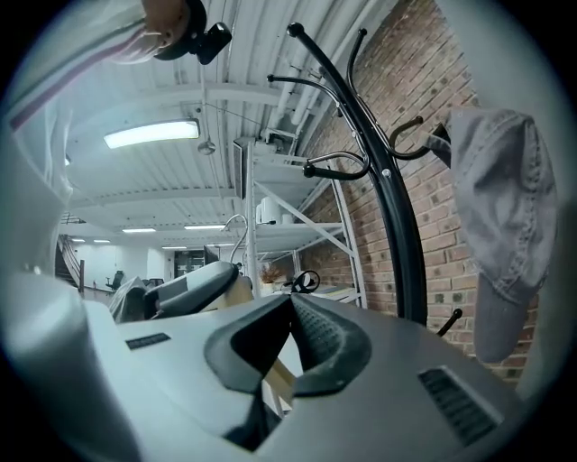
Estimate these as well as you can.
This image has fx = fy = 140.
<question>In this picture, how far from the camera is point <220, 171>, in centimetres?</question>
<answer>The camera is 211.4 cm from point <220, 171>.</answer>
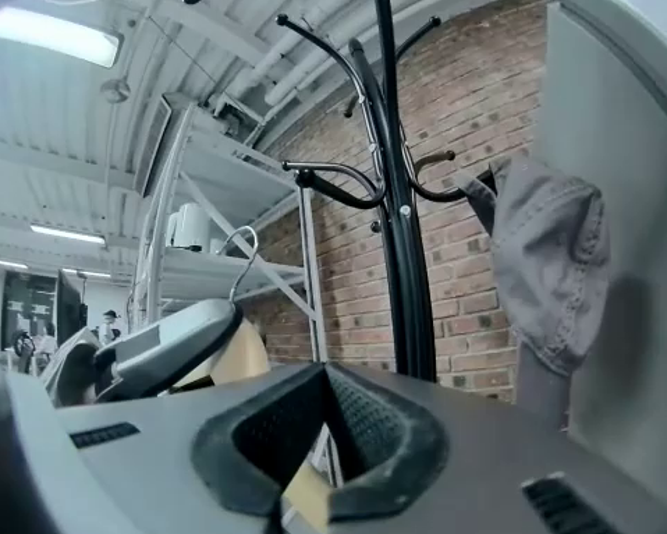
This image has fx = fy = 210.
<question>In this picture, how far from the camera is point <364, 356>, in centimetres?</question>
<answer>The camera is 79.3 cm from point <364, 356>.</answer>
